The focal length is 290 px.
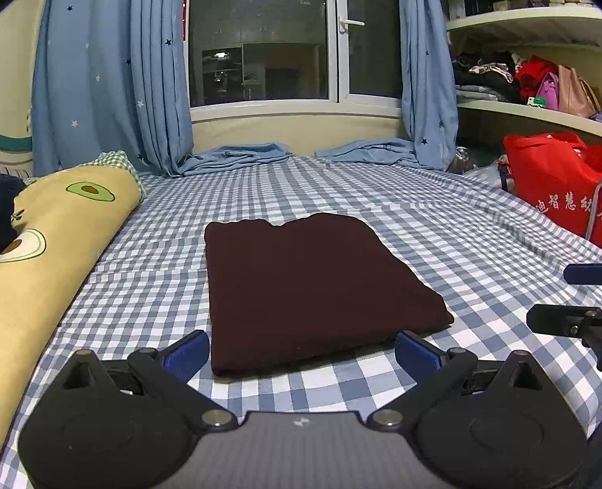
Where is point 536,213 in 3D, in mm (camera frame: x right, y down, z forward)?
(713, -108, 668)

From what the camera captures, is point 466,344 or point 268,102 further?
point 268,102

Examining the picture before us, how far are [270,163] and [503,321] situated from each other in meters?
1.18

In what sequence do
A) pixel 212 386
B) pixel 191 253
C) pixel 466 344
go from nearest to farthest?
pixel 212 386 < pixel 466 344 < pixel 191 253

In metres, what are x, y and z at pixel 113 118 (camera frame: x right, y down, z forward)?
(-0.886, -0.612, 1.077)

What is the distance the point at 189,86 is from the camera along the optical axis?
129.5 centimetres

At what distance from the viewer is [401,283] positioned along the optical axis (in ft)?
1.16

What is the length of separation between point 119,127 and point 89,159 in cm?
24.5

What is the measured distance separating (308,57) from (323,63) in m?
0.09

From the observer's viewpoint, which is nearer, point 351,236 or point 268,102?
point 351,236

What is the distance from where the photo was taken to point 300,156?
145.6 centimetres

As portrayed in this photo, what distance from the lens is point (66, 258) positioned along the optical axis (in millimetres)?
380

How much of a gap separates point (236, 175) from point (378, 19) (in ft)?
4.16

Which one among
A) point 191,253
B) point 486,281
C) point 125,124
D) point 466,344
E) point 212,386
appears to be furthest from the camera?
point 125,124

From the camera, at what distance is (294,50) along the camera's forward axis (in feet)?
4.40

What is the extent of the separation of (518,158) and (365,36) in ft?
3.72

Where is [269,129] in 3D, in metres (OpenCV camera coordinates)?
(-0.160, -0.578, 1.380)

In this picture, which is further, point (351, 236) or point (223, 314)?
point (351, 236)

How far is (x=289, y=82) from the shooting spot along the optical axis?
1410 mm

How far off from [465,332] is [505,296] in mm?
131

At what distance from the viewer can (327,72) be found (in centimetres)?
141.1

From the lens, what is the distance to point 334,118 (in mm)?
1426

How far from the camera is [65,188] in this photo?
508mm
